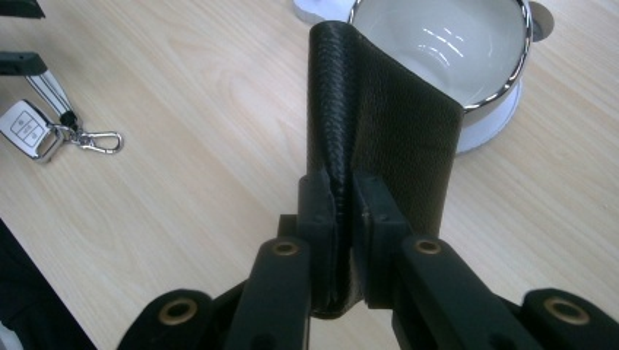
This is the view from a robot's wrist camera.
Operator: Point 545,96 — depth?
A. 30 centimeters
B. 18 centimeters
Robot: A.
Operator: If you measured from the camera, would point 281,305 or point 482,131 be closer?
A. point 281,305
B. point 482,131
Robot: A.
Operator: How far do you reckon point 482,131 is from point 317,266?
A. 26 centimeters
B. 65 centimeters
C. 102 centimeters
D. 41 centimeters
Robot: A.
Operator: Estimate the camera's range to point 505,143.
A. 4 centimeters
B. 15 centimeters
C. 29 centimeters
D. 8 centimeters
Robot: C.
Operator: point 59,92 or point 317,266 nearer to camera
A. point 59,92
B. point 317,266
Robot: B.
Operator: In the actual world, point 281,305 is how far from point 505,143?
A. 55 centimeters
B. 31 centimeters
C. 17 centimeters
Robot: B.
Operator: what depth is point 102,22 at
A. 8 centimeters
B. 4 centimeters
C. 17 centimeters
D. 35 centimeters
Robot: D.
